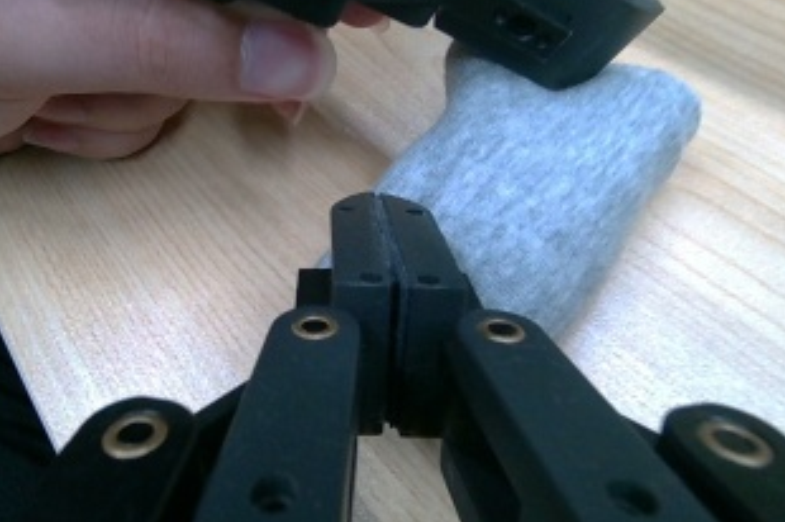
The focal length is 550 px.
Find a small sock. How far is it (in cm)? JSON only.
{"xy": [538, 165], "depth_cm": 10.6}
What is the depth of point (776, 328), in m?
0.107
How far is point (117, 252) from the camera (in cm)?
14.2
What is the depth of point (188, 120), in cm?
16.6
